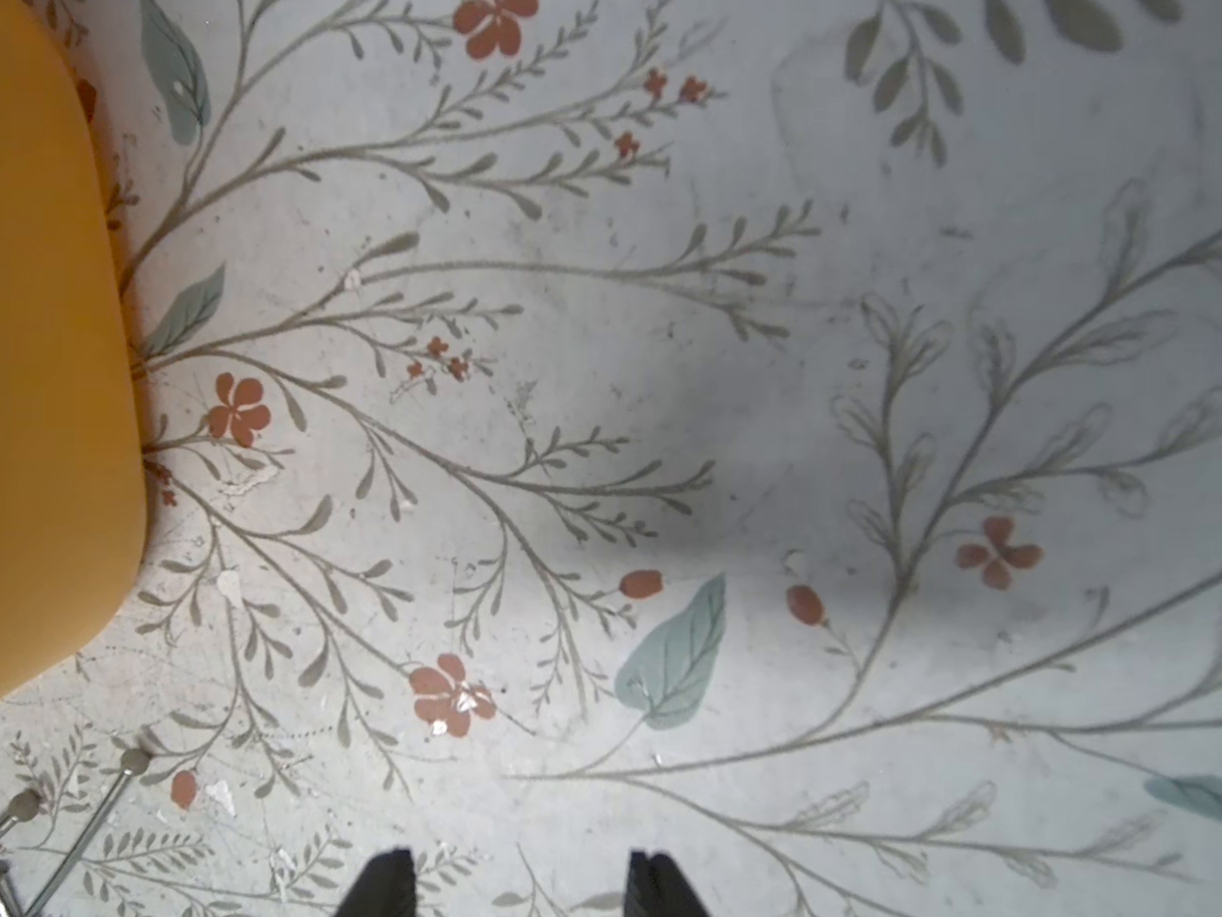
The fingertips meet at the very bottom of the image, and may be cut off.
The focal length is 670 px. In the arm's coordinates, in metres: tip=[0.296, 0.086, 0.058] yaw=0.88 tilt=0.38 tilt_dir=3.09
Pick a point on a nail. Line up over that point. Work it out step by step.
Nail: pixel (131, 770)
Where the gripper would land: (589, 715)
Error right in the image ≈ -0.121 m
Error up in the image ≈ -0.028 m
Image right, in the arm's axes = (cos(yaw), sin(yaw)) = (cos(0.88), sin(0.88)) = (0.637, 0.771)
Image up, in the arm's axes = (-sin(yaw), cos(yaw)) = (-0.771, 0.637)
Move = error right * image right + error up * image up = -0.121 * (0.637, 0.771) + (-0.028) * (-0.771, 0.637) = (-0.055, -0.111) m
New position = tip + move = (0.296, 0.086) + (-0.055, -0.111) = (0.241, -0.025) m
Distance to move = sqrt((-0.055)^2 + (-0.111)^2) = 0.124 m
Already lined up (within 0.02 m)? 0.124 >= 0.02, so no
